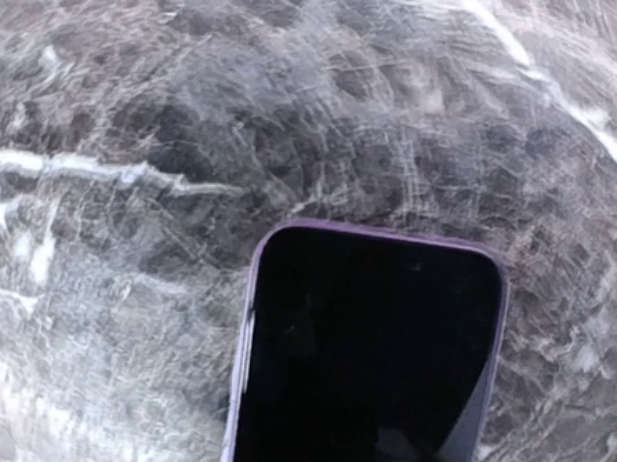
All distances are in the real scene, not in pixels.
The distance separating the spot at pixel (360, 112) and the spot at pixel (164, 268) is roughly 8.1 centimeters.
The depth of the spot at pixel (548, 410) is 14.7 centimeters.
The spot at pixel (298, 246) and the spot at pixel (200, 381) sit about 5.3 centimeters from each other.
